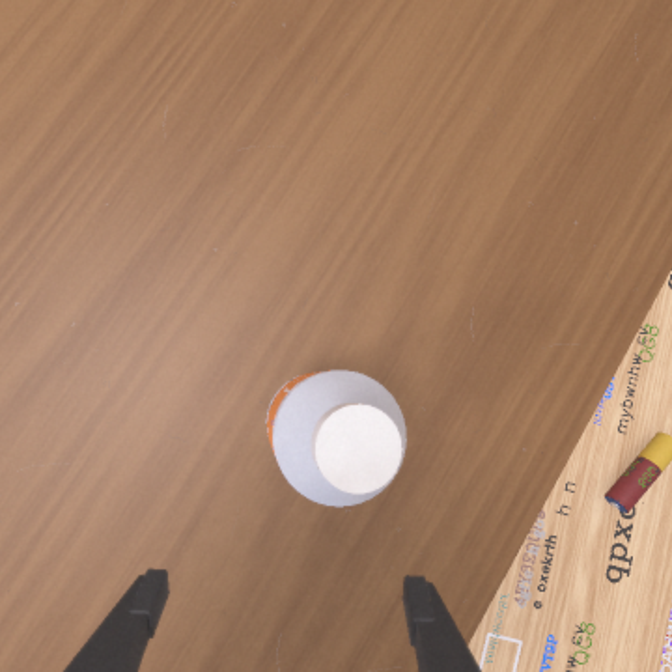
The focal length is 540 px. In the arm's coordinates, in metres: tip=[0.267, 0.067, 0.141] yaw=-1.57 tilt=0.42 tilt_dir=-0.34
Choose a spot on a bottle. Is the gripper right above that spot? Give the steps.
Bottle: pixel (340, 437)
Going straight down, the gripper lands at: (265, 480)
Offset right in the picture ≈ 0.021 m
Offset up in the picture ≈ 0.035 m
Picture right, in the arm's axes = (cos(yaw), sin(yaw)) = (cos(-1.57), sin(-1.57)) = (0.001, -1.000)
Picture up, in the arm's axes = (-sin(yaw), cos(yaw)) = (1.000, 0.001)
Move = offset right × picture right + offset up × picture up = 0.021 × (0.001, -1.000) + 0.035 × (1.000, 0.001) = (0.035, -0.021) m
Goal = tip + move = (0.267, 0.067) + (0.035, -0.021) = (0.302, 0.046) m
Distance to move = √(0.035² + (-0.021)²) = 0.041 m
Lined up (within 0.02 m)? 0.041 ≥ 0.02, so no
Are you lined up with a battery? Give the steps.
Battery: pixel (643, 473)
Going straight down, the gripper lands at: (265, 480)
Offset right in the picture ≈ 0.211 m
Offset up in the picture ≈ 0.004 m
Picture right, in the arm's axes = (cos(yaw), sin(yaw)) = (cos(-1.57), sin(-1.57)) = (0.001, -1.000)
Picture up, in the arm's axes = (-sin(yaw), cos(yaw)) = (1.000, 0.001)
Move = offset right × picture right + offset up × picture up = 0.211 × (0.001, -1.000) + 0.004 × (1.000, 0.001) = (0.004, -0.211) m
Goal = tip + move = (0.267, 0.067) + (0.004, -0.211) = (0.271, -0.144) m
Distance to move = √(0.004² + (-0.211)²) = 0.211 m
Lined up (within 0.02 m)? 0.211 ≥ 0.02, so no
